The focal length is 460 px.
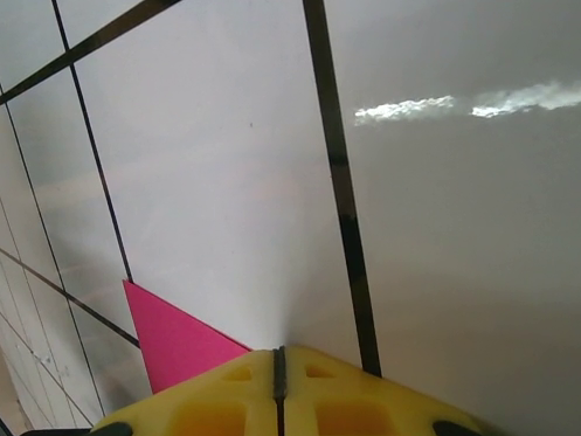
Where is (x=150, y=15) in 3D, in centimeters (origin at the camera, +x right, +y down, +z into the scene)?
(-3.0, -4.3, 9.4)

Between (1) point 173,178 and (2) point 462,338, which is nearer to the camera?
(2) point 462,338

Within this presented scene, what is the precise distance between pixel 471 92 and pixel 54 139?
0.161 metres

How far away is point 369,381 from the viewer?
0.248ft

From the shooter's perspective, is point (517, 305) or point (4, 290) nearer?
point (517, 305)

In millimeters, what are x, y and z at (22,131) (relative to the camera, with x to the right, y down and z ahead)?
(-121, -39, 200)

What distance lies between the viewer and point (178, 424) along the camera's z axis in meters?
0.069

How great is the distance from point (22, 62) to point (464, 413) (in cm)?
18.5

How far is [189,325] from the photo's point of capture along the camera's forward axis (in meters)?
0.127

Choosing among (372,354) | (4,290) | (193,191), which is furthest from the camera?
(4,290)

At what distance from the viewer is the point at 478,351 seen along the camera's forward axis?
62 mm

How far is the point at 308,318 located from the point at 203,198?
0.115ft

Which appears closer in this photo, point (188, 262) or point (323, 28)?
point (323, 28)

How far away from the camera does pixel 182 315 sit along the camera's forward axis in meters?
0.129

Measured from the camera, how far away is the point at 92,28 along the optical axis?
0.381 feet

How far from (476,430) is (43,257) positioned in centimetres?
24.3

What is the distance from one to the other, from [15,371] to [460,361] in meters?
0.671

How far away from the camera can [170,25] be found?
90 millimetres

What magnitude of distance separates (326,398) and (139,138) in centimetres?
7.9

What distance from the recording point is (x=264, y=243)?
0.090m

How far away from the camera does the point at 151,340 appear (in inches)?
6.11

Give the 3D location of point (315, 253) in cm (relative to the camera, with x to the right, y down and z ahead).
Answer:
(0.4, 0.6, 8.0)

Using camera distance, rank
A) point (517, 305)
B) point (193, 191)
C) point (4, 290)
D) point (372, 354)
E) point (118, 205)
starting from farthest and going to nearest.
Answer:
1. point (4, 290)
2. point (118, 205)
3. point (193, 191)
4. point (372, 354)
5. point (517, 305)
